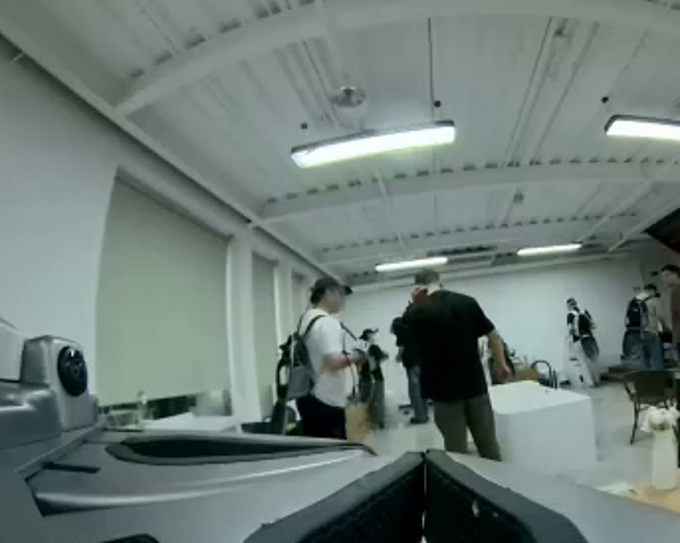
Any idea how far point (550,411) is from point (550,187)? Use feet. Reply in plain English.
9.0 feet or so.
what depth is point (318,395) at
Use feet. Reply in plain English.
Somewhere near 6.0 feet.
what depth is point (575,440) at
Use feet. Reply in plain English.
Roughly 4.9 feet.
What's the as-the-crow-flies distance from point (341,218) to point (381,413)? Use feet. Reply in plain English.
My estimate is 9.1 feet.
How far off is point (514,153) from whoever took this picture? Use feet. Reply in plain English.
That's 8.3 feet.
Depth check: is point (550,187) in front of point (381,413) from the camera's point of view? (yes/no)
yes
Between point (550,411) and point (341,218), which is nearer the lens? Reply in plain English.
It's point (550,411).
